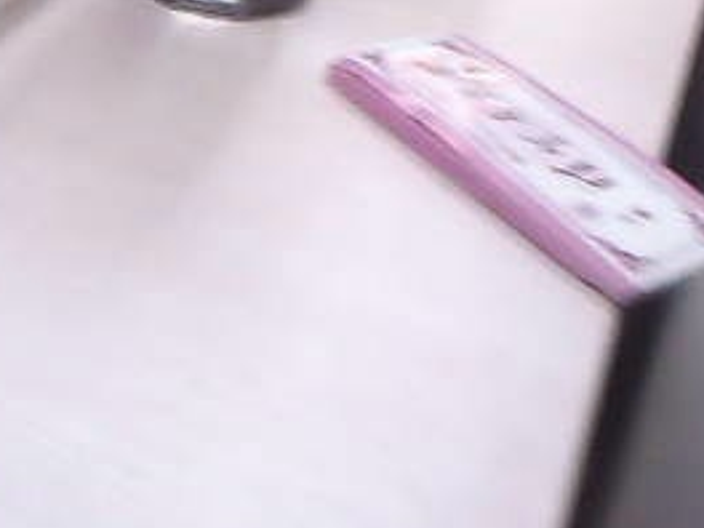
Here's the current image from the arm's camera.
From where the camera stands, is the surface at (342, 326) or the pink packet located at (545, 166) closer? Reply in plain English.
It's the surface at (342, 326).
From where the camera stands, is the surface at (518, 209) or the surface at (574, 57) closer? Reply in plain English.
It's the surface at (518, 209).
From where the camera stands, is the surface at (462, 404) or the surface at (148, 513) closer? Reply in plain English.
It's the surface at (148, 513).
